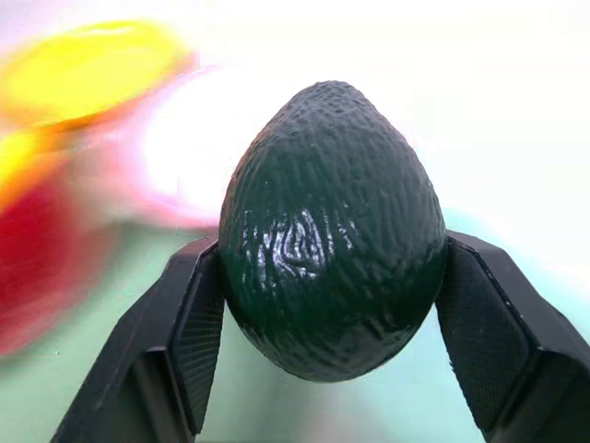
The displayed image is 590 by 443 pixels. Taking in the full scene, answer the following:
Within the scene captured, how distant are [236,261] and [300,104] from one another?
4.3 cm

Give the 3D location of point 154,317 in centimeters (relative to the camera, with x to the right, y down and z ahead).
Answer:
(-2.4, 1.7, 6.3)

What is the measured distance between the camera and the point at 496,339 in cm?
6.5

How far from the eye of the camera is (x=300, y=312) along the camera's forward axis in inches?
2.74

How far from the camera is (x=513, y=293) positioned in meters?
0.065

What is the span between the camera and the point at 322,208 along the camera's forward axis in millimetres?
70

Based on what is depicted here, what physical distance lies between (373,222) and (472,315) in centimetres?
2.8

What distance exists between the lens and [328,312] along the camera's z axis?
2.72 inches

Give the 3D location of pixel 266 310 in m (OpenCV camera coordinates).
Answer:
(-0.005, 0.018, 0.072)

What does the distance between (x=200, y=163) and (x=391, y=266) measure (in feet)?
0.694

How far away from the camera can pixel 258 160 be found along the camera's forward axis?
8.1 cm

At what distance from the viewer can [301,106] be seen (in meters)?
0.090

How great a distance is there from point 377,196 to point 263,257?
2.6 cm

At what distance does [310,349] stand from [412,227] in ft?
0.105

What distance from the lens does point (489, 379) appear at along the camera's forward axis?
67 millimetres

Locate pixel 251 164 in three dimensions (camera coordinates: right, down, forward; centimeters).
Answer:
(-0.9, -1.3, 8.2)

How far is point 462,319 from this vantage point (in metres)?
0.078

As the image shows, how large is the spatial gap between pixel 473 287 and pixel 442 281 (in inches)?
0.56
